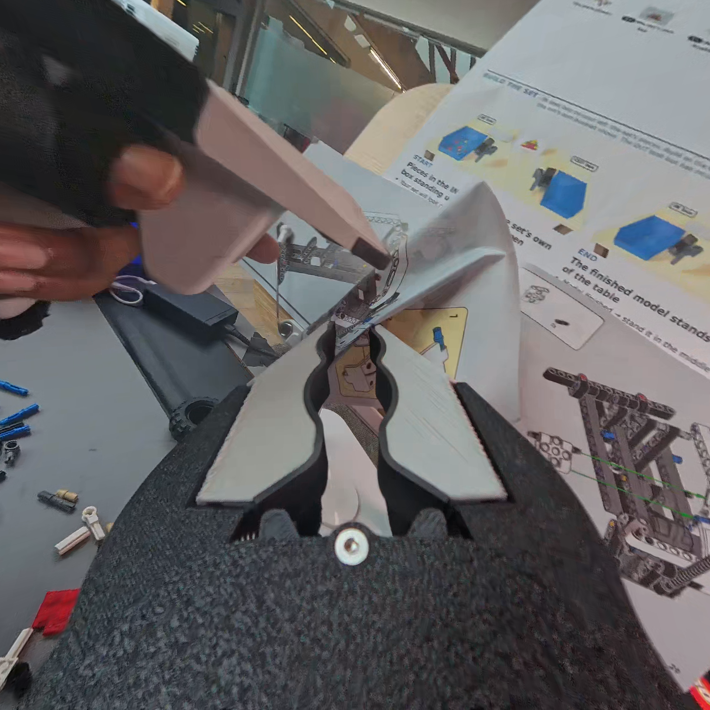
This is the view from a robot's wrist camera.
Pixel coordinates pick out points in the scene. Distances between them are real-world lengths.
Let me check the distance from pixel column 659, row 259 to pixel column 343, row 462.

31.9 cm

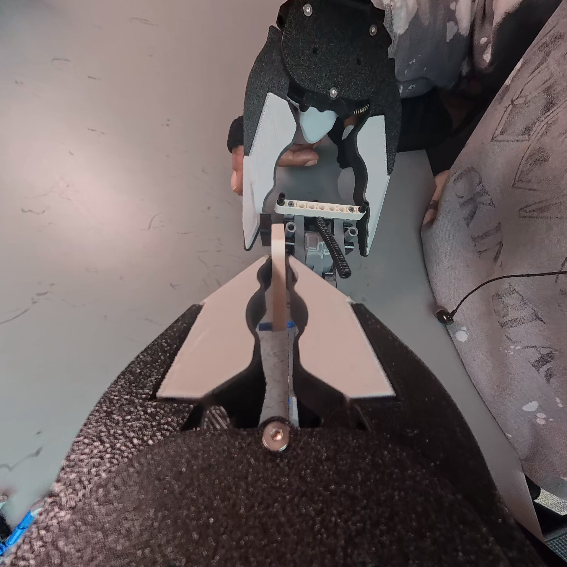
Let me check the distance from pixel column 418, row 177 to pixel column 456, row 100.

14.4 cm

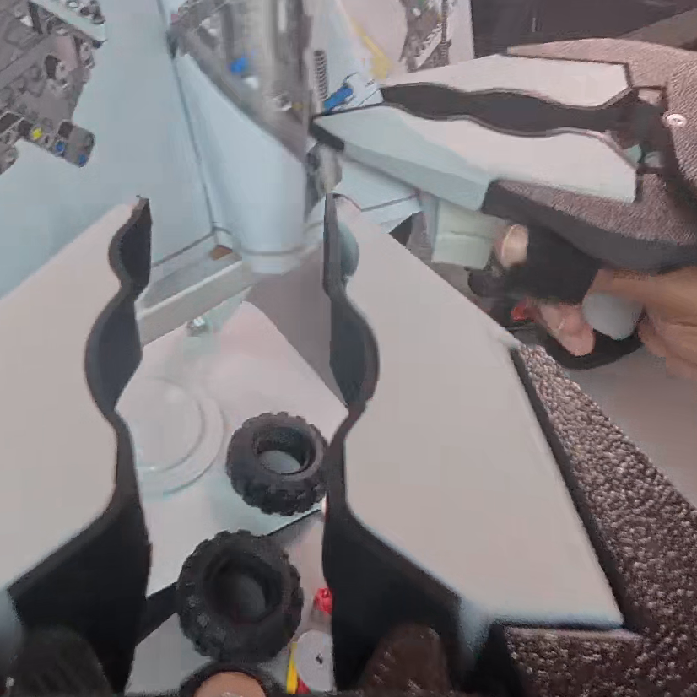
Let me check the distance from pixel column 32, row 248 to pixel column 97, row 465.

13.4 cm

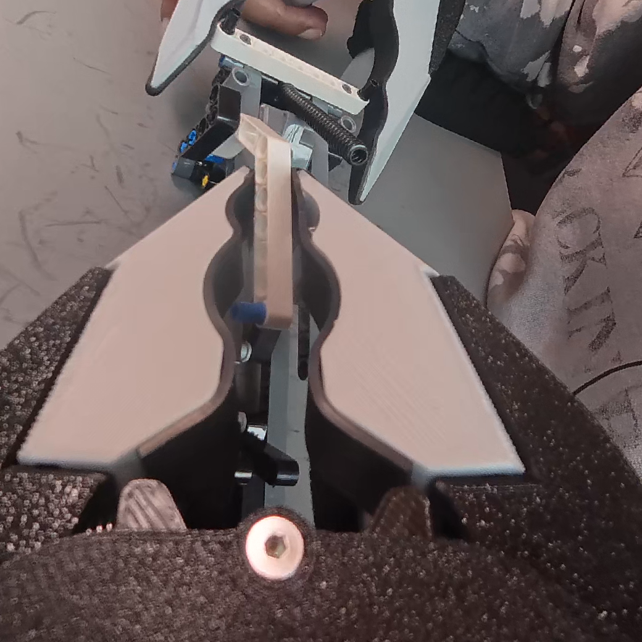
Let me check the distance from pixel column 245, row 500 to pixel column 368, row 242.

9.3 cm

